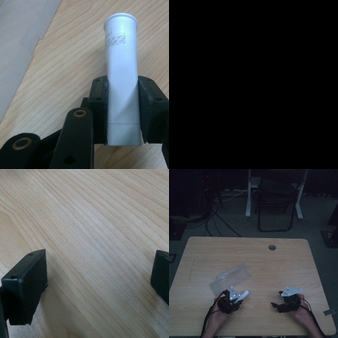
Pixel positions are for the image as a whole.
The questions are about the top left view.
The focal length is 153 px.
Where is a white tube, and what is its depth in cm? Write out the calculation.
Position in the image: (121, 70)
Opposite edges: (121, 12), (124, 145)
Size in the image = √((124 - 121)² + (145 - 12)²) = 133 px
Physical size ≈ 8.1 cm
Depth = focal length · physical size / size in the image = 153 · 8.1 / 133 = 9.3 cm
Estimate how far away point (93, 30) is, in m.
0.158
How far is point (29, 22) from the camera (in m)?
0.165
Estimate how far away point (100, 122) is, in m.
0.079
